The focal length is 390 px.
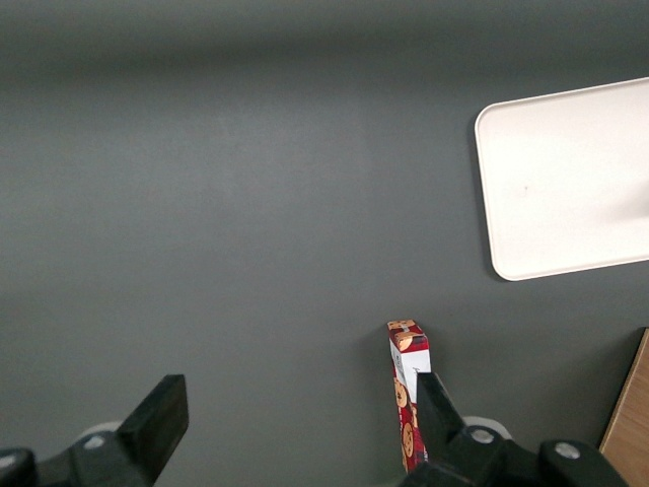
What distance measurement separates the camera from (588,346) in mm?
615

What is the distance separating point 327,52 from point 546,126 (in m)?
0.346

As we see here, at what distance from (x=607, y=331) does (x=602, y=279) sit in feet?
0.272

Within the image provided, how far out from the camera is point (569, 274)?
23.85 inches

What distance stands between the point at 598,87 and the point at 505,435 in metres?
0.656

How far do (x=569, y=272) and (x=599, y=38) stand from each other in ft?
1.138

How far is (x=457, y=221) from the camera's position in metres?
0.603

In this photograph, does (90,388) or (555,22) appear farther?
(90,388)

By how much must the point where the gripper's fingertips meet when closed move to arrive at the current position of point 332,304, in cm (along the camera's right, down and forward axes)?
(2.0, 3.6, 45.8)

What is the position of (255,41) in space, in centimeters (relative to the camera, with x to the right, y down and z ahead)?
(-10.9, -31.2, 58.7)

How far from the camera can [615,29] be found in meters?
0.571

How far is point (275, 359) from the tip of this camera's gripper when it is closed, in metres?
0.491

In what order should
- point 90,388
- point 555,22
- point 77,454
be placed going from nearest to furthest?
point 77,454 → point 555,22 → point 90,388

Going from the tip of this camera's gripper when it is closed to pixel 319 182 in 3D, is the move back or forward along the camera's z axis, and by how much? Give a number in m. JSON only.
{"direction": "forward", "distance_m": 0.441}

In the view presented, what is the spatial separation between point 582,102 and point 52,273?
0.863 meters

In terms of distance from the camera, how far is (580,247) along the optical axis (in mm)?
599

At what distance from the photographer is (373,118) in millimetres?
593

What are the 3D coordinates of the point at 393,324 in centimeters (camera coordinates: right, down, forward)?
(10.3, 11.7, 61.1)

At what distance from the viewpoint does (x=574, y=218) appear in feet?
1.955

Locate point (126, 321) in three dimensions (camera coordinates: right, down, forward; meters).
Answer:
(-0.326, 0.117, 0.634)

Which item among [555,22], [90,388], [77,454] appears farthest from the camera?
[90,388]

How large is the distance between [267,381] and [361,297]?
20.6cm

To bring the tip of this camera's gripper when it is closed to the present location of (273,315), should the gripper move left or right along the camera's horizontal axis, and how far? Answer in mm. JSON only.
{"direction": "left", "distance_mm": 74}

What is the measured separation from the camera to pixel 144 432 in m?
0.115

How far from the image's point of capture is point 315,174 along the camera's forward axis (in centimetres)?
60.3

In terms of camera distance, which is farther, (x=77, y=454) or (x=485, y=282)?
(x=485, y=282)

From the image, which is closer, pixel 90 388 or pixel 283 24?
pixel 283 24
